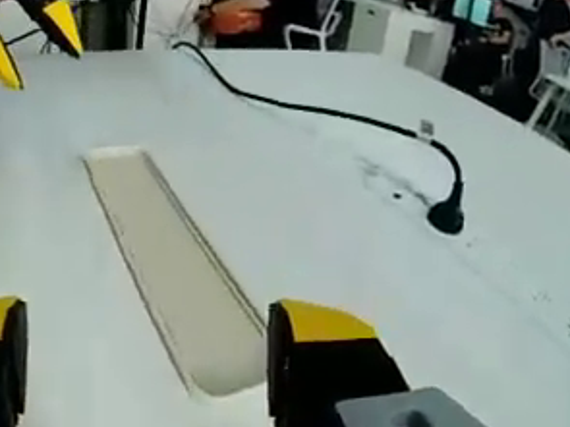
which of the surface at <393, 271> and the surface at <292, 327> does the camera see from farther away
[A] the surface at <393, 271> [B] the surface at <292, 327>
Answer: [A]
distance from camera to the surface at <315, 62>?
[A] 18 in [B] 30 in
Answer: [B]
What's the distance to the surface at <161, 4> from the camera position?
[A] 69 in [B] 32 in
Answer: [A]
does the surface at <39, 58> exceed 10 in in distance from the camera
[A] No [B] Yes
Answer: [B]
